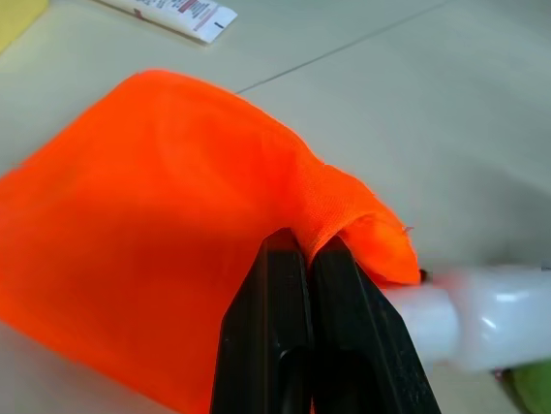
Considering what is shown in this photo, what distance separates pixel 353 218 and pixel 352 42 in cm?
31.0

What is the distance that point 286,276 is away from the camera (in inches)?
2.75

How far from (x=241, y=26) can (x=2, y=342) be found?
290 millimetres

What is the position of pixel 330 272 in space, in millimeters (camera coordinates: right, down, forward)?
(10, 12, 71)

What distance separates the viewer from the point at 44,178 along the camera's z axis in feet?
0.554

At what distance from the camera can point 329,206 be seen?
0.284 feet

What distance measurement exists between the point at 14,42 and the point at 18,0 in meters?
0.028

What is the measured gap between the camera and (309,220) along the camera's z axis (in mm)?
84

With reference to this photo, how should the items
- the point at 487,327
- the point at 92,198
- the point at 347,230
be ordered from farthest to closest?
the point at 92,198, the point at 487,327, the point at 347,230

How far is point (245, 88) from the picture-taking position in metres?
0.269

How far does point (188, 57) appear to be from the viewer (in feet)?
0.919

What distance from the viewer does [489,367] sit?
0.129m

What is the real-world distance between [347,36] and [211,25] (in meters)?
0.127

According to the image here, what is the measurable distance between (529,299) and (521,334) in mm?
12

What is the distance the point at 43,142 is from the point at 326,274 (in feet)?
0.619

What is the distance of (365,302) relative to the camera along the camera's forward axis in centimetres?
6.7

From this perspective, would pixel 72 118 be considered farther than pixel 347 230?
Yes

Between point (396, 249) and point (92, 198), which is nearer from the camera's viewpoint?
point (396, 249)

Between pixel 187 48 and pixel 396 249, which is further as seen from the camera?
pixel 187 48

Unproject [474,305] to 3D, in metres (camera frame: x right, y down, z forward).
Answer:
(0.064, 0.032, 0.123)

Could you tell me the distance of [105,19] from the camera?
29.3 centimetres

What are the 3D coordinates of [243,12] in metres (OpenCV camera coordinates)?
(-0.029, -0.176, 0.345)

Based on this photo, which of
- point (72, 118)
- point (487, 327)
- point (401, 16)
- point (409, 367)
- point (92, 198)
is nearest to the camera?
point (409, 367)
